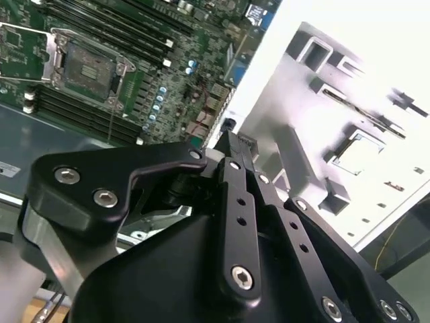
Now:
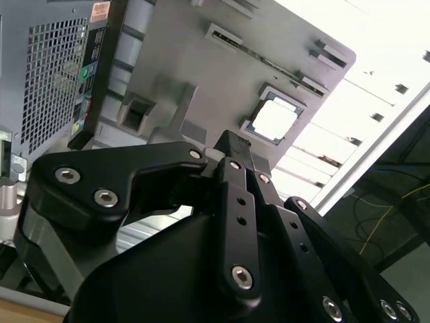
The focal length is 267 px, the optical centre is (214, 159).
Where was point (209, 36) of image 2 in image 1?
[320, 92]
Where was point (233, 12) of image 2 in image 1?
[337, 72]
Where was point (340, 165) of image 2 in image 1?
[403, 189]
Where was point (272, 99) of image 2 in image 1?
[359, 139]
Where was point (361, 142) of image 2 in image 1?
[423, 171]
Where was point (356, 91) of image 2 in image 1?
[427, 131]
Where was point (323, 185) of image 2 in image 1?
[385, 206]
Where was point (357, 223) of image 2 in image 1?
hidden
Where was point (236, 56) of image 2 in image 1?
[332, 105]
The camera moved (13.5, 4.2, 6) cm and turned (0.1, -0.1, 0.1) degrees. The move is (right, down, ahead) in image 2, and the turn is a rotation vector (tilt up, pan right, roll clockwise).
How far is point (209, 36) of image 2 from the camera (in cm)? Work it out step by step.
Same point in image 1: (320, 92)
Lens distortion: small
With the camera's turn undone = (320, 92) rotated by (-0.1, 0.1, -0.1) degrees = (320, 92)
Disparity in x = 320 − 209 = 111 px
Pixels from centre = 320 − 214 = 106 px
Depth = (focal length × move right − pixels from centre × move ahead) / disparity = (267 × 13.5 − 106 × 6) / 111 = (3604.5 − 636) / 111 = 2968.5 / 111 = 26.7 cm
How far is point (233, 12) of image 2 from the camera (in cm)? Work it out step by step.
Same point in image 1: (337, 72)
Lens distortion: small
With the camera's turn undone = (337, 72) rotated by (-0.1, 0.1, -0.1) degrees = (337, 72)
Disparity in x = 337 − 233 = 104 px
Pixels from centre = 337 − 214 = 123 px
Depth = (focal length × move right − pixels from centre × move ahead) / disparity = (267 × 13.5 − 123 × 6) / 104 = (3604.5 − 738) / 104 = 2866.5 / 104 = 27.6 cm
